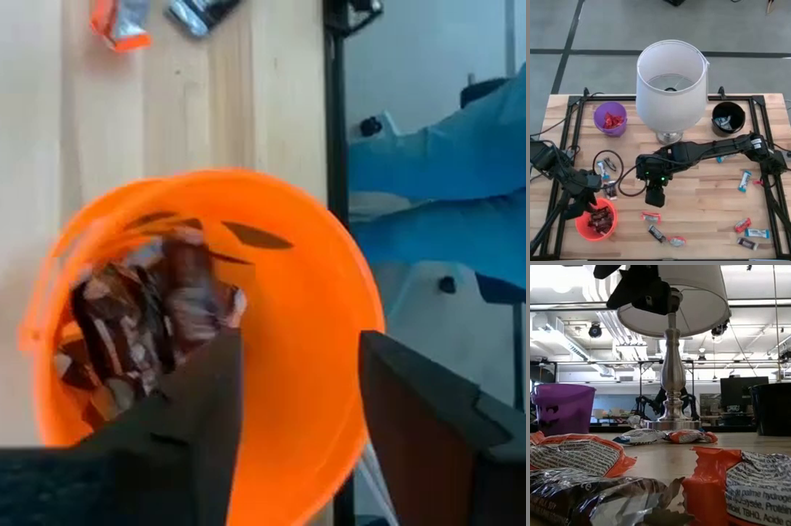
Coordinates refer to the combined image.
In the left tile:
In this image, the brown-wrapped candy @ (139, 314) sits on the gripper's left.
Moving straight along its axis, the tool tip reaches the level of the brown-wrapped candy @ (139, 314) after four inches.
